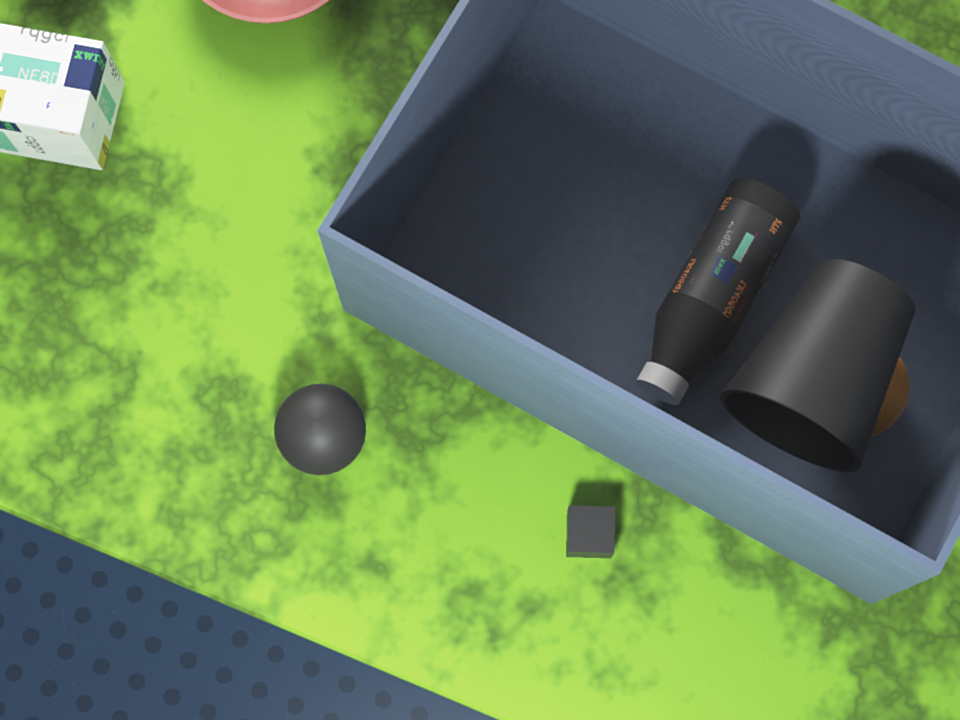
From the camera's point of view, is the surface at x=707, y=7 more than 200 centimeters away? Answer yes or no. no
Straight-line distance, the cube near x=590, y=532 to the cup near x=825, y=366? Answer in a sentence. The direct distance between the cube near x=590, y=532 and the cup near x=825, y=366 works out to 18.6 centimeters.
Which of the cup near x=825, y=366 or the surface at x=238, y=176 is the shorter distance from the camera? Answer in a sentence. Comparing the cup near x=825, y=366 with the surface at x=238, y=176, the nearer to the camera is the cup near x=825, y=366.
